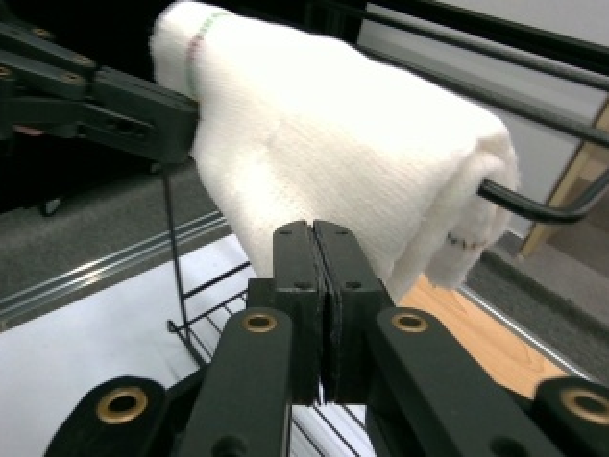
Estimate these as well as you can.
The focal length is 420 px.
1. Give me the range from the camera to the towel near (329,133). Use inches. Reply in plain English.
About 5.2 inches from the camera.
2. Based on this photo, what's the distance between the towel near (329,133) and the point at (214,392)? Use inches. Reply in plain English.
Approximately 3.8 inches.
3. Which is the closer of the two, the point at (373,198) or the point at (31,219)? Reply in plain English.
Pretty sure it's the point at (373,198).
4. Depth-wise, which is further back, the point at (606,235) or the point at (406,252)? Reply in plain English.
The point at (606,235) is further.
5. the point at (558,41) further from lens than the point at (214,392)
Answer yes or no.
yes
